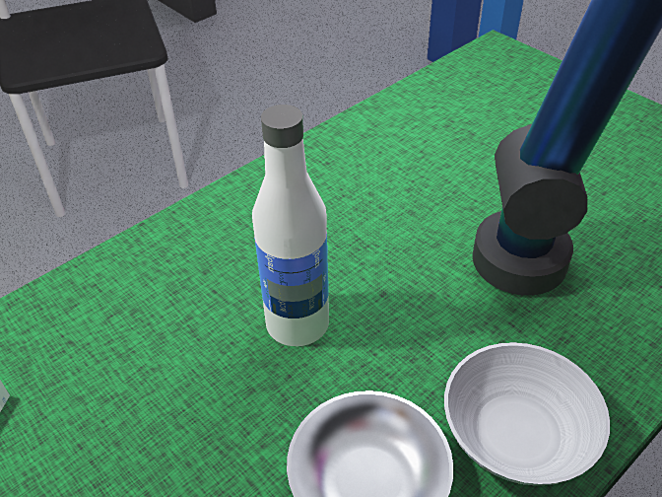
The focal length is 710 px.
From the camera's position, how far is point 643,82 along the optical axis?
2.639m

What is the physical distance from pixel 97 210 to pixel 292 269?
5.731 feet

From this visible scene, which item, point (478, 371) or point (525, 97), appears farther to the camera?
point (525, 97)

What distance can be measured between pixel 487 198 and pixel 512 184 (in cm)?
17.8

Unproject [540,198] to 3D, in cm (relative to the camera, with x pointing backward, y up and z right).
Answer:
(-61.1, 4.3, 18.0)

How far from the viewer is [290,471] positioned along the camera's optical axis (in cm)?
53.4

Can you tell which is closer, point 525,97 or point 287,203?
point 287,203

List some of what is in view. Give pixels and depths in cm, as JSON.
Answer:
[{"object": "bottle", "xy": [291, 235], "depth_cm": 55.5}, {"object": "bowl", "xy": [526, 413], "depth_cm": 59.5}]

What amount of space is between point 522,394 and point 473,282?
136 millimetres

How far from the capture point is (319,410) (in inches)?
22.51

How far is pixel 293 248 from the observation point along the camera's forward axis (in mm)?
564

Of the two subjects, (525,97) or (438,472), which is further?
(525,97)

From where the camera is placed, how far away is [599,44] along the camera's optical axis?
1.729 ft

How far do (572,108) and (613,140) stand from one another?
0.338 m

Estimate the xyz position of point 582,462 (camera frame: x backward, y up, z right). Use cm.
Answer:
(-54.0, -16.3, 19.1)

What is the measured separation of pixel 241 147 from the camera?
7.860 feet

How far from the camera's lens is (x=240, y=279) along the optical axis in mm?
713

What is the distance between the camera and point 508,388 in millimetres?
609
